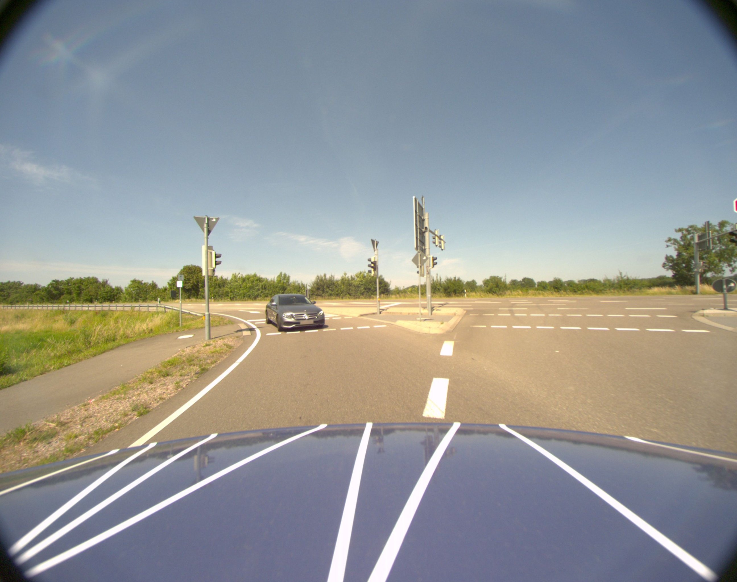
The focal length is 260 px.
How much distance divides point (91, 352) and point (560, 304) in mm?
25657

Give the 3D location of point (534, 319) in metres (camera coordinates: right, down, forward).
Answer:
(7.38, 1.14, 11.65)

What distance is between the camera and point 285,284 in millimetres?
51650

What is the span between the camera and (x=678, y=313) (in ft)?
38.1

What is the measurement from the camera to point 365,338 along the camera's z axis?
8.91 metres

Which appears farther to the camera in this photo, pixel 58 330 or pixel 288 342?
pixel 58 330

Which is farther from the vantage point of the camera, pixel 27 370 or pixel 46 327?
pixel 46 327

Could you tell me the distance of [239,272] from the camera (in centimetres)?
6137

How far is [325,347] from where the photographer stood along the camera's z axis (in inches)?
303

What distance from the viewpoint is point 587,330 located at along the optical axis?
860cm

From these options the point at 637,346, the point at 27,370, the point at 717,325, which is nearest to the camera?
the point at 637,346

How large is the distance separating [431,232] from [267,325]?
11.2 meters

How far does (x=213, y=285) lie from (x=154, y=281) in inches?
1131

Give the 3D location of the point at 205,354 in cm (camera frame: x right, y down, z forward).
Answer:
(-492, 180, 772)

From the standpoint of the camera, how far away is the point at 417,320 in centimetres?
1306

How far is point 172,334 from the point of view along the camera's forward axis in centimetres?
1169

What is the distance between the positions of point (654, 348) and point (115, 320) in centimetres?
3462

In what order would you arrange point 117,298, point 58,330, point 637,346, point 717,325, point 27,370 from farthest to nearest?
point 117,298 > point 58,330 > point 717,325 > point 27,370 > point 637,346

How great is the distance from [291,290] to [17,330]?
3133 centimetres

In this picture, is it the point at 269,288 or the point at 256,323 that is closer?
the point at 256,323

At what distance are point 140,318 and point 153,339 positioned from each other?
14001mm

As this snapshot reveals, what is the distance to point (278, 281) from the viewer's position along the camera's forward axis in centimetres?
5122

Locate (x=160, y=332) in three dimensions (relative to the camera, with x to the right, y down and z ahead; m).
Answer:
(-10.95, 2.03, 13.53)
